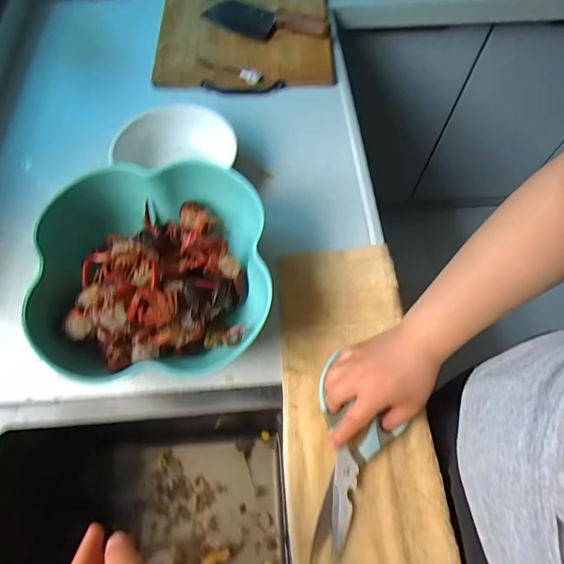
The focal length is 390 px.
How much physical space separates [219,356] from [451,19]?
83.5 cm

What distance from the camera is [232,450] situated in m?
0.589

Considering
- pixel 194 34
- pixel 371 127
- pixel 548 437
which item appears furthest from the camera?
pixel 371 127

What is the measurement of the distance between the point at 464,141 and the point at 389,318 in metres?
0.980

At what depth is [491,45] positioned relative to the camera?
868 mm

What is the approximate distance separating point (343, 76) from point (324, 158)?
7.22 inches

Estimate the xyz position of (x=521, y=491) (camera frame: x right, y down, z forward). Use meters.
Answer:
(0.173, 0.151, 0.278)

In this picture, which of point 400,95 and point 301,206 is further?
point 400,95

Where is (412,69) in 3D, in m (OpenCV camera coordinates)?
(0.316, -0.515, 0.934)

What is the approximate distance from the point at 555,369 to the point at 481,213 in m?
1.223

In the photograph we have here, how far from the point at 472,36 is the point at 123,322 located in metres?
0.933

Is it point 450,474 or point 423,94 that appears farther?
point 423,94

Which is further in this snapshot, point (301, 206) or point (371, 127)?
point (371, 127)

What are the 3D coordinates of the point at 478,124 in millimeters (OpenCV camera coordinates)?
(575, -462, 1129)

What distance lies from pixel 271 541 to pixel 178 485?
0.149 meters

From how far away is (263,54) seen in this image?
2.184 feet

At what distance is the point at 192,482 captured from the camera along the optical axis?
55.9 centimetres

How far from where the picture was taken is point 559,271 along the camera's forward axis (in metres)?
0.328

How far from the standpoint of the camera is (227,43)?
66.7 cm

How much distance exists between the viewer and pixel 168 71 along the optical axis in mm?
625

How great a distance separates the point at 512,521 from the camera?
0.276 metres

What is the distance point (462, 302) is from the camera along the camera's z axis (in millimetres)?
344

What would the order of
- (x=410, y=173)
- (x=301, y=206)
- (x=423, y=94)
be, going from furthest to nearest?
(x=410, y=173)
(x=423, y=94)
(x=301, y=206)
